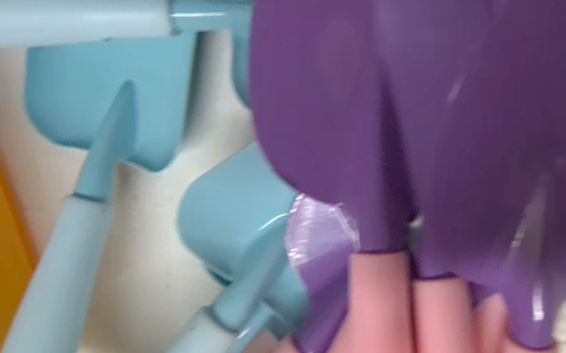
[request] Depth to point (x=12, y=137), please. Answer in inches.
[reply] 10 inches
[request] Depth to point (x=508, y=115), please. Answer in inches.
[reply] 4 inches
[request] Depth to point (x=33, y=338), please. Answer in inches.
[reply] 8 inches
